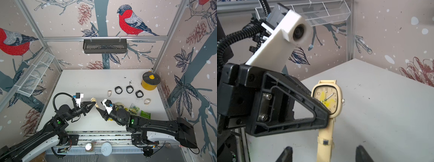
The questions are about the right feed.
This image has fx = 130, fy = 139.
Q: What vertical jog, in the tool frame, puts the fingertips in line with the cream watch at x=328, y=98? No need to be exact. Answer in a sentence.
A: Jog 13 millimetres up.
Q: Quick one: depth of the cream watch at x=328, y=98? No need to be exact. Answer in a sentence.
A: The depth is 132 millimetres.
Q: Looking at the image, how far left or right of the fingertips is the cream watch at x=328, y=98? No need to be exact. Tell me briefly.
A: Maybe 3 millimetres to the right.
